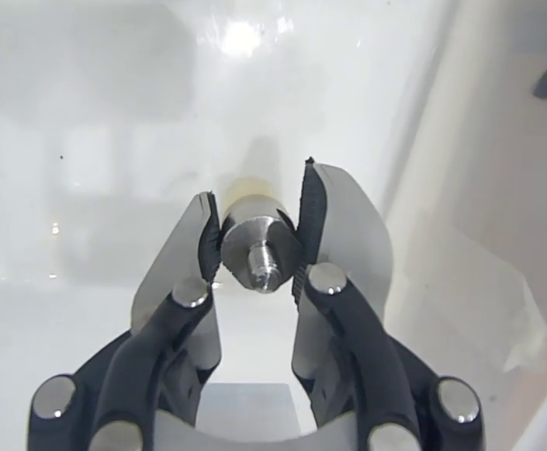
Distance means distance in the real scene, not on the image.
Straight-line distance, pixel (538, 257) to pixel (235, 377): 15.7 cm.
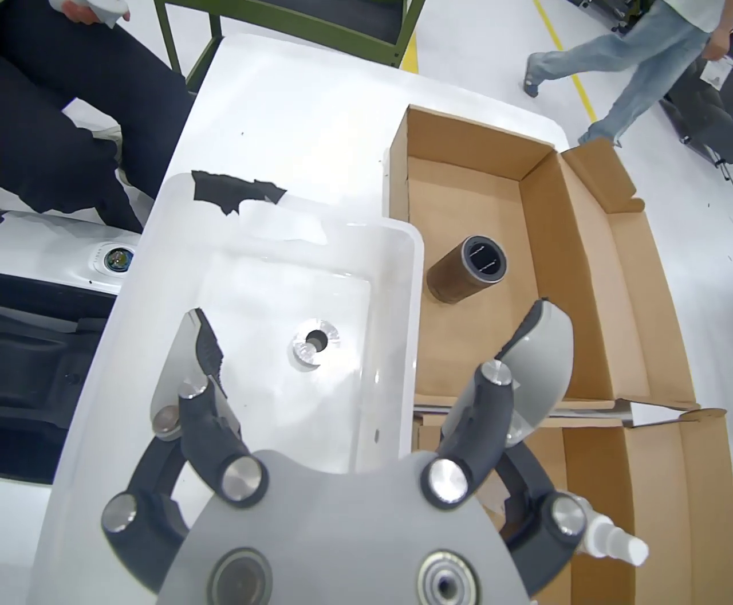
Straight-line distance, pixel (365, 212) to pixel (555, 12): 355.6 cm.
